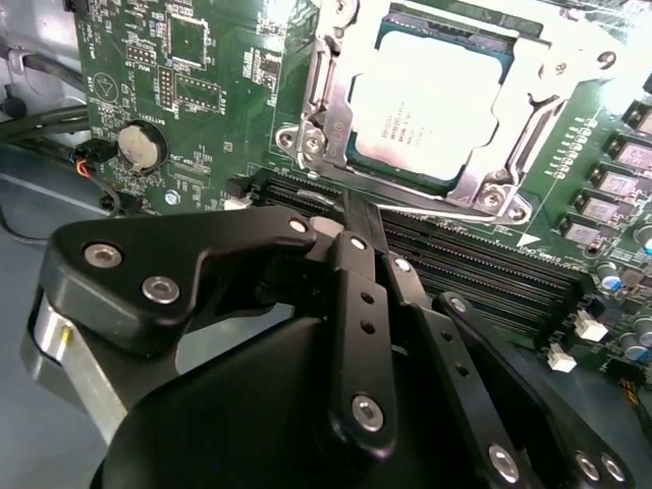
If you stretched a string from the cpu near 434,113 straight to the metal bracket near 315,96, how long would it be?
Answer: 0.043 metres
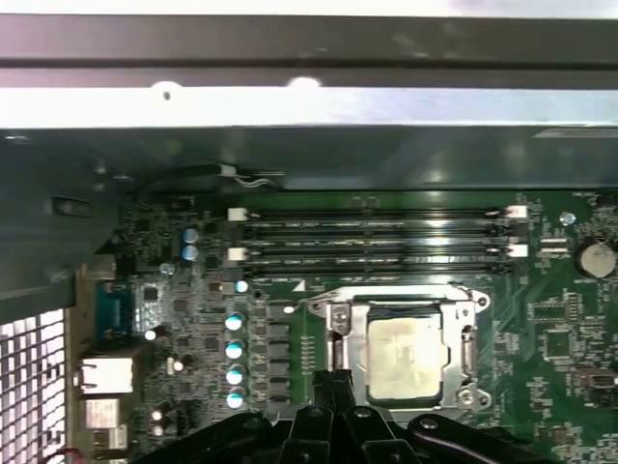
If you stretched a string from point 421,449 straight to point 452,58, how long would it be?
Answer: 0.097 metres
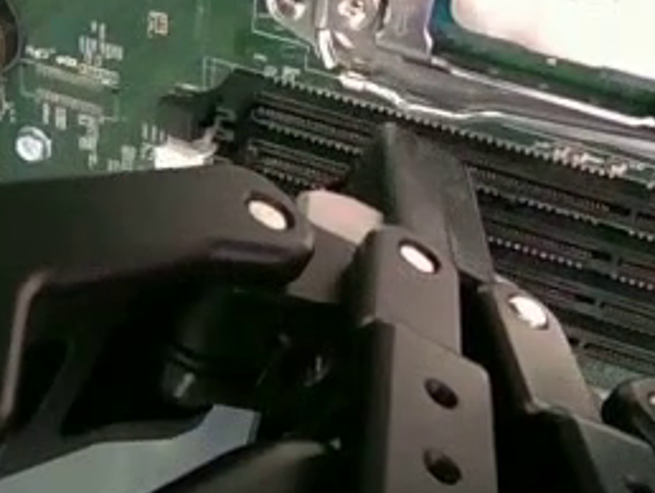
If you stretched a string from point 547,339 straight to point 62,377, how long would it be?
Answer: 0.060 metres
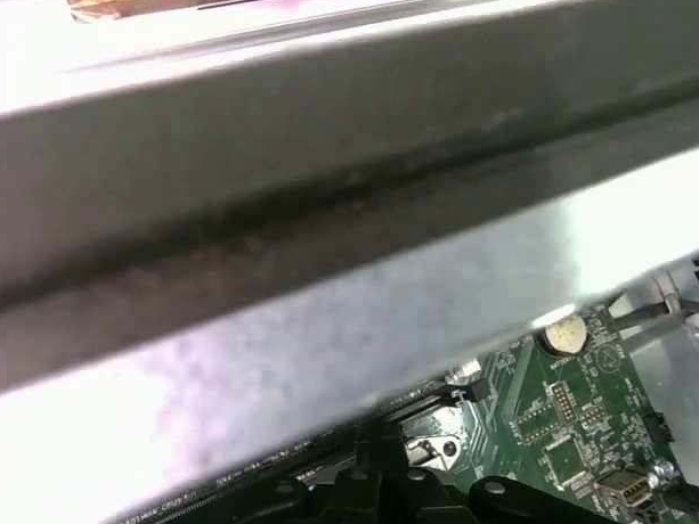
If you stretched a string from point 373,505 straight to point 37,38, how long would it be?
Answer: 0.225 metres
